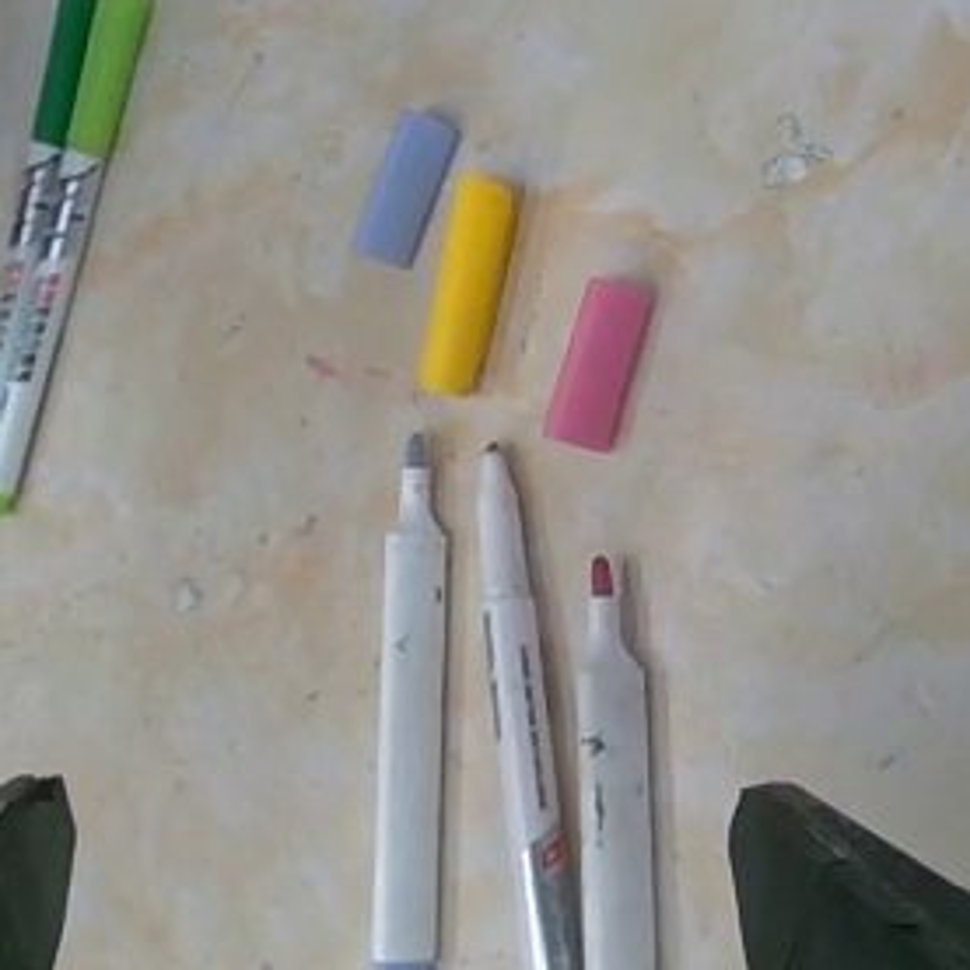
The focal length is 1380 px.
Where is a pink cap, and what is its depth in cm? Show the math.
Position in the image: (618, 306)
Edge pixels: (577, 442), (621, 280)
Apparent size = √((621 − 577)² + (442 − 280)²) = 168 px
True size ≈ 3.0 cm
Distance = focal length × true size ÷ apparent size = 1380 × 3.0 ÷ 168 = 24.6 cm
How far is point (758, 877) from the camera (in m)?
0.139
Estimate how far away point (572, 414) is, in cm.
25.0
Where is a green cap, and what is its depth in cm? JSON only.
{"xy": [127, 8], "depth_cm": 33.7}
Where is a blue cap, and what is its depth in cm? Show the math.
Position in the image: (421, 148)
Edge pixels: (379, 261), (431, 116)
Apparent size = √((431 − 379)² + (261 − 116)²) = 154 px
True size ≈ 3.0 cm
Distance = focal length × true size ÷ apparent size = 1380 × 3.0 ÷ 154 = 26.9 cm
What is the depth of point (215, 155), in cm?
32.7
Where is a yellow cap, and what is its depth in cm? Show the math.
Position in the image: (477, 257)
Edge pixels: (446, 394), (493, 175)
Apparent size = √((493 − 446)² + (394 − 175)²) = 224 px
True size ≈ 4.2 cm
Distance = focal length × true size ÷ apparent size = 1380 × 4.2 ÷ 224 = 25.9 cm
